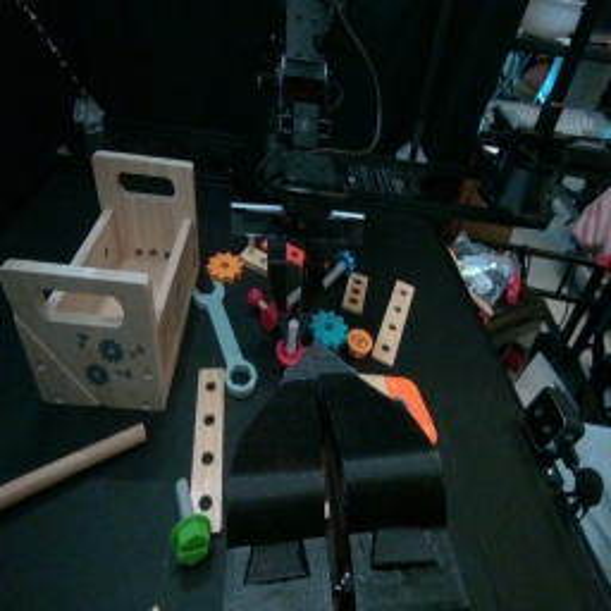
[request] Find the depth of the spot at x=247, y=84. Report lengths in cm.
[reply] 88.5 cm
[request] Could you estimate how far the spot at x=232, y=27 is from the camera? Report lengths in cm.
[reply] 83.3 cm
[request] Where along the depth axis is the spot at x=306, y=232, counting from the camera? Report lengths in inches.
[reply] 15.6 in
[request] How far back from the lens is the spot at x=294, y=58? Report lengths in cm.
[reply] 41.4 cm
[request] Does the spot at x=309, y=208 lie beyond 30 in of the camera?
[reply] no
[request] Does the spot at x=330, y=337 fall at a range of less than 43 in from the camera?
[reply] yes
